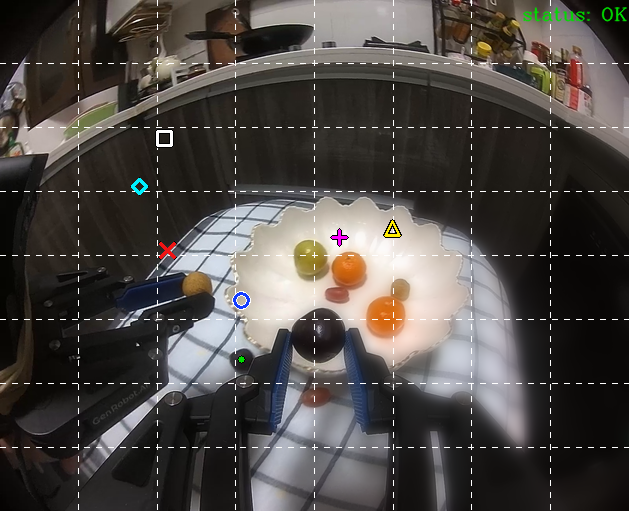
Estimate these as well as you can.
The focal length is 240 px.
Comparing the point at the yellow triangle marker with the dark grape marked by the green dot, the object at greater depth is the point at the yellow triangle marker.
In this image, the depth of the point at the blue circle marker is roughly 26.7 centimeters.
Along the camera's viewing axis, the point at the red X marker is 96.5 centimeters out.
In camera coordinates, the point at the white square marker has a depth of 65.0 centimeters.
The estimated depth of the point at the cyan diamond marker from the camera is 72.2 centimeters.
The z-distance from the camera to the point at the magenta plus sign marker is 38.4 centimeters.
